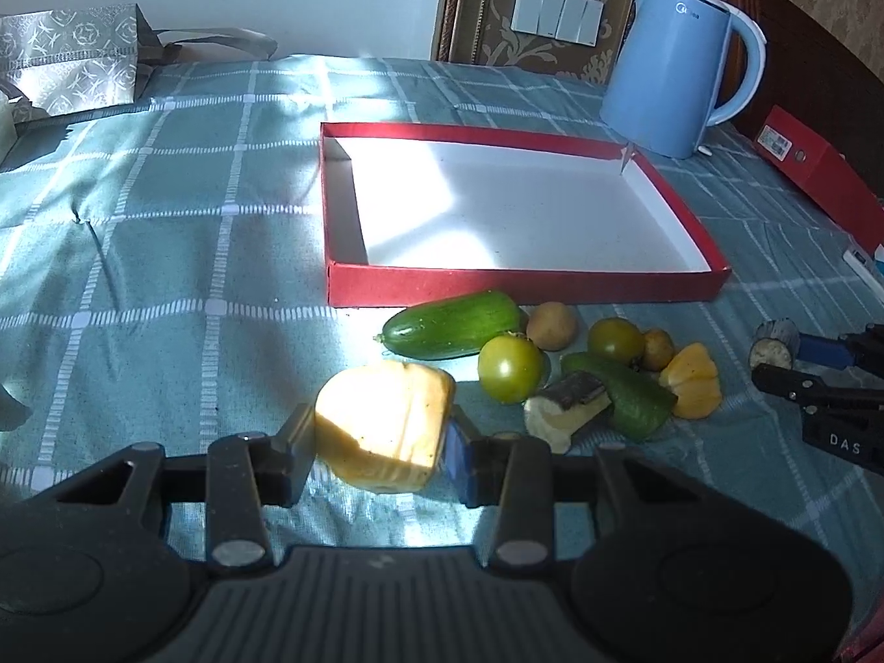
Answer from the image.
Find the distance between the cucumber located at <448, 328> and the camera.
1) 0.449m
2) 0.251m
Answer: 2
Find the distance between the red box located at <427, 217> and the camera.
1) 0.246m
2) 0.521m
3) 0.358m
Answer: 3
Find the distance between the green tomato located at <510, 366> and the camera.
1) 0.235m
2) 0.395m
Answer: 1
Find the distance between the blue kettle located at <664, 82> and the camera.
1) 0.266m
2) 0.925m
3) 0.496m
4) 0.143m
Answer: 3
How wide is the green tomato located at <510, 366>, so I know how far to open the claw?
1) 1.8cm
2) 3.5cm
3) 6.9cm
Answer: 2
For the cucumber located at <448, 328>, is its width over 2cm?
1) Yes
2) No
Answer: 1
